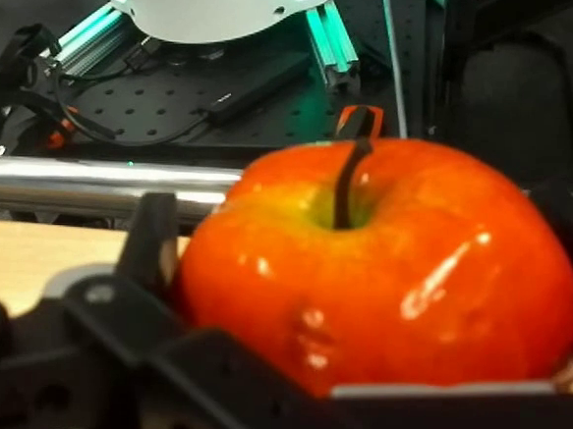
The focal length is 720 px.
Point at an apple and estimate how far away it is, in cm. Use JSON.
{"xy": [385, 289], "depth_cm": 11.9}
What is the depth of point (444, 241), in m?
0.124
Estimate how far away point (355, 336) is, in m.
0.117
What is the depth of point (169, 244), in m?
0.143
